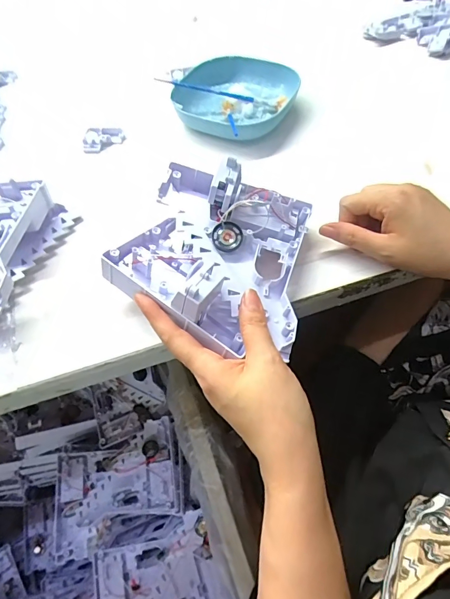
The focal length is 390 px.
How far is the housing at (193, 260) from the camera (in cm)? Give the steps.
Edges: (103, 253), (288, 362)
True size ≈ 17.6 cm
Size in the image = √((288 - 103)² + (362 - 253)²) = 215 px
Distance = focal length × true size / size in the image = 390 × 17.6 / 215 = 31.9 cm
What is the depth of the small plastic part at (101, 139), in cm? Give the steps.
Edges: (82, 140), (125, 139)
True size ≈ 5.2 cm
Size in the image = √((125 - 82)² + (140 - 139)²) = 43 px
Distance = focal length × true size / size in the image = 390 × 5.2 / 43 = 47.2 cm
